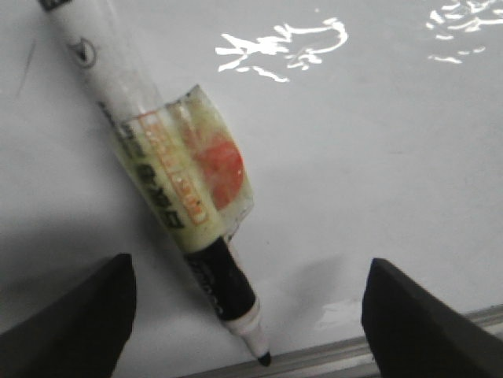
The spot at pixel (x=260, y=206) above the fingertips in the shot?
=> Yes.
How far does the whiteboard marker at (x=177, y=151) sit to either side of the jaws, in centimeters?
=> Left: 1.9 cm.
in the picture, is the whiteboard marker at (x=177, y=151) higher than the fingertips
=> Yes.
